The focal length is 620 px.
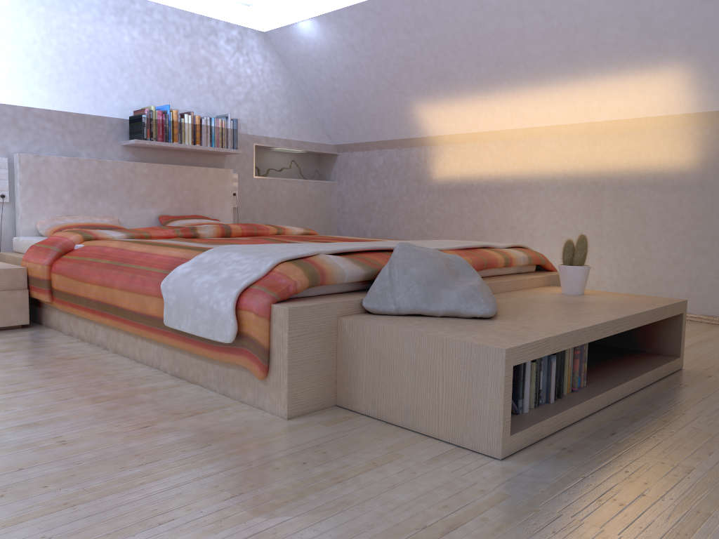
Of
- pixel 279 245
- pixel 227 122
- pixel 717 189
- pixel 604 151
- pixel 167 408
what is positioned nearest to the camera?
pixel 167 408

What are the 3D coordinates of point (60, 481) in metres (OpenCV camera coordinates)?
(-0.72, 0.51, 1.49)

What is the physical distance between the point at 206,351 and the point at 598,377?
146 centimetres

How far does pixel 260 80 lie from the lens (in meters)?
5.43

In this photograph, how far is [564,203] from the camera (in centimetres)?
455

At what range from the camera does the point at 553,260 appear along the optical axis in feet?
15.2

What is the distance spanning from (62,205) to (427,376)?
3352mm

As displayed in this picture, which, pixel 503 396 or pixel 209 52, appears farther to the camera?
pixel 209 52

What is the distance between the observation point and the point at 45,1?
415cm

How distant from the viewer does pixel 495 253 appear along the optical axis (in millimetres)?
3010

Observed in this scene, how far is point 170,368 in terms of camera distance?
8.10ft

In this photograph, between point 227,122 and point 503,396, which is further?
point 227,122

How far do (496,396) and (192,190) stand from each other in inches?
150

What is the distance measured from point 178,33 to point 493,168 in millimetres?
2685

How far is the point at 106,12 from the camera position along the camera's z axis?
4446 millimetres

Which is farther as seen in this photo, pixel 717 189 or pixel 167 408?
pixel 717 189

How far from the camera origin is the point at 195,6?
16.2 ft

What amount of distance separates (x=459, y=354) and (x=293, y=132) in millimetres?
4358

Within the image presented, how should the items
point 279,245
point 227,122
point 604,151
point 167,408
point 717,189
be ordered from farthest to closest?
1. point 227,122
2. point 604,151
3. point 717,189
4. point 279,245
5. point 167,408

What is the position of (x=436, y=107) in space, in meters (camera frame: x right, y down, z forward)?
(0.62, -1.30, 4.99)

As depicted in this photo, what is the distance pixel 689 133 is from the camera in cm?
394

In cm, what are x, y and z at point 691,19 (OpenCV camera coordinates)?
(184, -139, 346)

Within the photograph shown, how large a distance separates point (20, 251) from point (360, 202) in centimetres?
303
